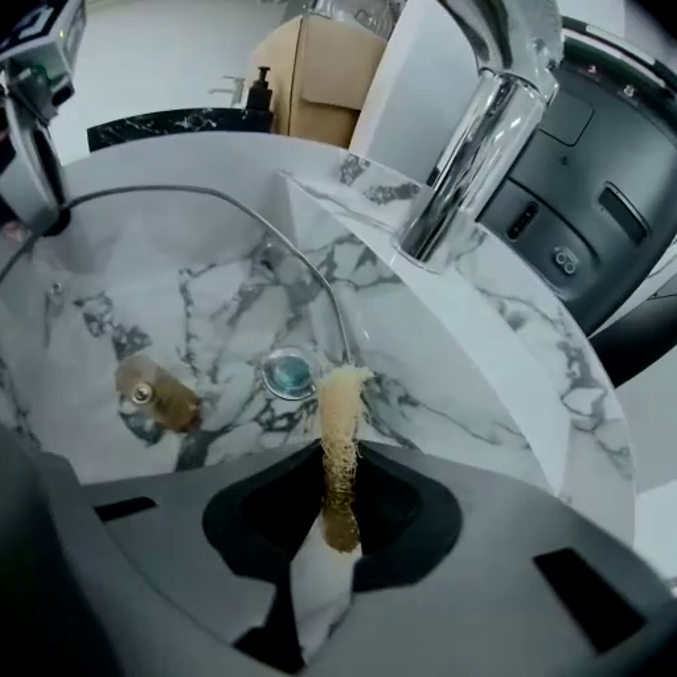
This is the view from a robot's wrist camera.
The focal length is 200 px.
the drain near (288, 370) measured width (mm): 55
